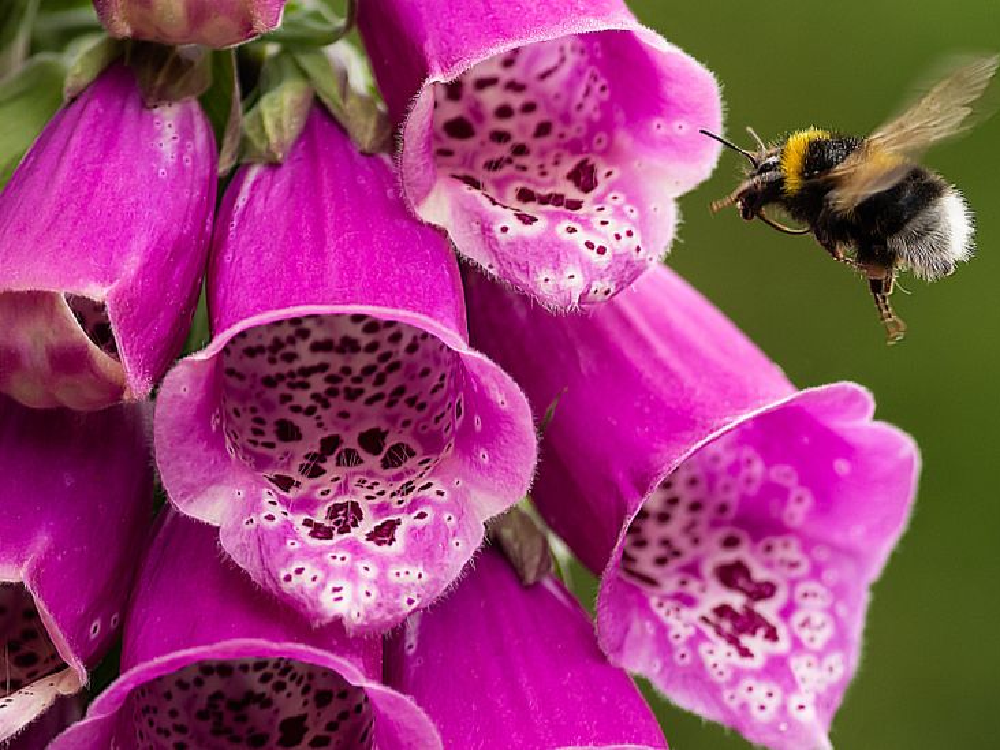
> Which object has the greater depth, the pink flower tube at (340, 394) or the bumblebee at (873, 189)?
The bumblebee.
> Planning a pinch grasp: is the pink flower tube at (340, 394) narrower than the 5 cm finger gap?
Yes.
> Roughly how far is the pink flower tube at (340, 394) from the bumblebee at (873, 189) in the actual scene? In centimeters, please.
5.3 cm.
